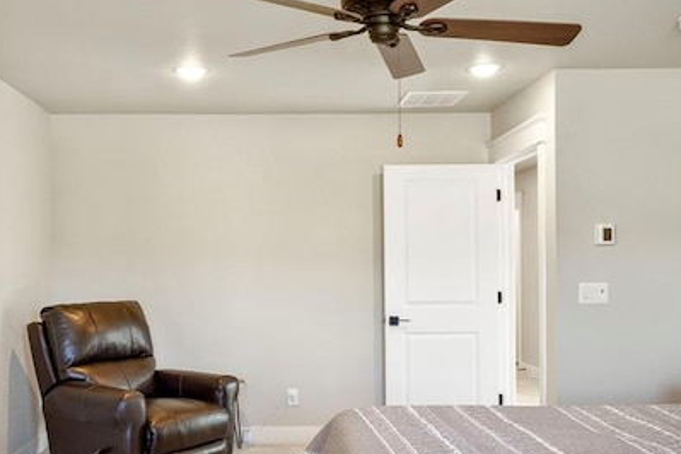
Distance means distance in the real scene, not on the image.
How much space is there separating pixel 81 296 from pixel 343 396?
2.05 m

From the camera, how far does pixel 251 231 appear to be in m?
4.16

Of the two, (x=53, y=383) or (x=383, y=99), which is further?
(x=383, y=99)

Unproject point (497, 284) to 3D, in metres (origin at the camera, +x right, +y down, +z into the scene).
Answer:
(1.06, 0.40, 4.14)

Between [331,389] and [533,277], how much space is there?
366cm

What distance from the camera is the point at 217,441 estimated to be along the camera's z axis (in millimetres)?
3158

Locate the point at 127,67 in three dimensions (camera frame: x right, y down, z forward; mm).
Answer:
(-1169, -870, 3130)

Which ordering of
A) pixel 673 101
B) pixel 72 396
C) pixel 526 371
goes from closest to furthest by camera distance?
pixel 72 396 < pixel 673 101 < pixel 526 371

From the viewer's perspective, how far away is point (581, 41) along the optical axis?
10.3ft

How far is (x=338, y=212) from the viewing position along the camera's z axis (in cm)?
426

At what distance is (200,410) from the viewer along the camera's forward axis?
3118 mm

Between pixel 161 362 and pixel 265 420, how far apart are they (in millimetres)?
866

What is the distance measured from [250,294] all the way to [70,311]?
1.29 m

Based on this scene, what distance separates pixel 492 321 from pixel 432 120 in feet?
4.93

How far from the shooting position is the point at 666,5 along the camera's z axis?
9.10 feet

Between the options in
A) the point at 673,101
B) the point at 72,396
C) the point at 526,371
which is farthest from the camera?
the point at 526,371

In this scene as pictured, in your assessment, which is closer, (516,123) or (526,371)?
(516,123)

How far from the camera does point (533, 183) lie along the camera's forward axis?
6905 mm

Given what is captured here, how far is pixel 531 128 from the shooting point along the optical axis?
3.79 metres

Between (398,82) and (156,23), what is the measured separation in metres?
1.54

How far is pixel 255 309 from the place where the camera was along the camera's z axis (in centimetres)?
412

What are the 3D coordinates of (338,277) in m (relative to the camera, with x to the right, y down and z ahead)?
(-0.02, 0.37, 4.22)

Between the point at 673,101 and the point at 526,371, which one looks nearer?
the point at 673,101
